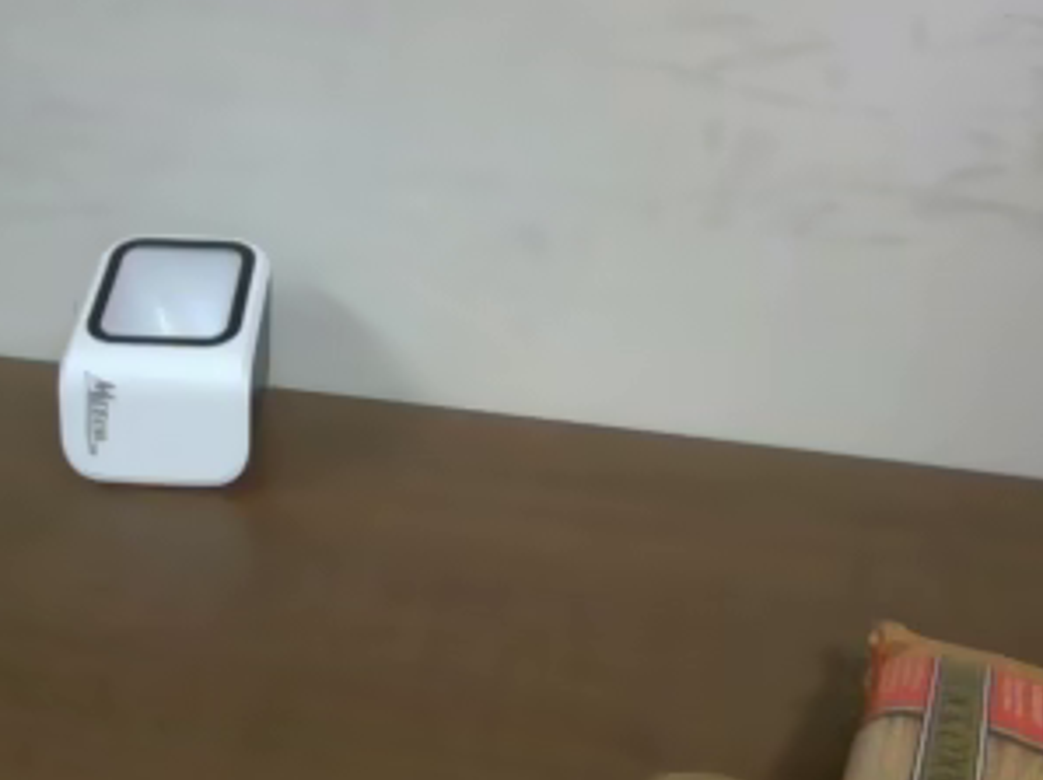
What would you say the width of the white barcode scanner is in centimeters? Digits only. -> 9.4
